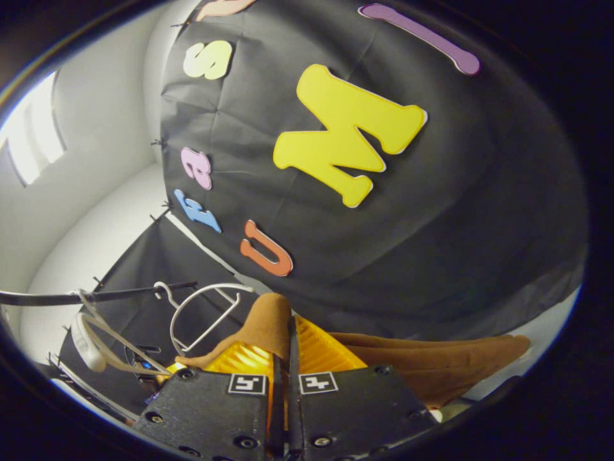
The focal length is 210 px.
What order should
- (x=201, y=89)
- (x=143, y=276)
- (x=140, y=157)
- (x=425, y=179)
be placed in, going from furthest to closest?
(x=140, y=157), (x=143, y=276), (x=201, y=89), (x=425, y=179)

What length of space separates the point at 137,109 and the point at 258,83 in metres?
1.89

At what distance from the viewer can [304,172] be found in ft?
1.75

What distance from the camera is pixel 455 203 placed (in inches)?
14.96

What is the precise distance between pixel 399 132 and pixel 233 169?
0.55 meters

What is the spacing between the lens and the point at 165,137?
72.5 centimetres

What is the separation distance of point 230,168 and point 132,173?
2063 millimetres

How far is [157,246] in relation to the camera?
1.08 meters

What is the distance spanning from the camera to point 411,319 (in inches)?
30.08

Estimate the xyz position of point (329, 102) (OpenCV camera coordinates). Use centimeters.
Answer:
(5.8, -31.9, 36.7)

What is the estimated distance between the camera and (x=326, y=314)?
103.1cm

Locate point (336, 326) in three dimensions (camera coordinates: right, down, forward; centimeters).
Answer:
(18.6, 63.1, 107.7)

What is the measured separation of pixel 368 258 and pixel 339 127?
0.44 m

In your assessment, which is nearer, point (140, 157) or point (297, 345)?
point (297, 345)

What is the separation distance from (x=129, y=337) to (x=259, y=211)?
4.340 ft

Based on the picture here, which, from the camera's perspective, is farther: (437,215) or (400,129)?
(437,215)

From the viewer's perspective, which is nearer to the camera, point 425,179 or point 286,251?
point 425,179

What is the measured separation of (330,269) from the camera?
760mm

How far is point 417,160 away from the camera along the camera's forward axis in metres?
0.37

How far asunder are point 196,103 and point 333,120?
0.54 meters

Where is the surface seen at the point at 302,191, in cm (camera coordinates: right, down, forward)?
(-1.0, -12.9, 58.4)

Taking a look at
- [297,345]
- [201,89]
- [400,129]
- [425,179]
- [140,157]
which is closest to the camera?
[297,345]

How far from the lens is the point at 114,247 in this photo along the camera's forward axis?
4.175ft
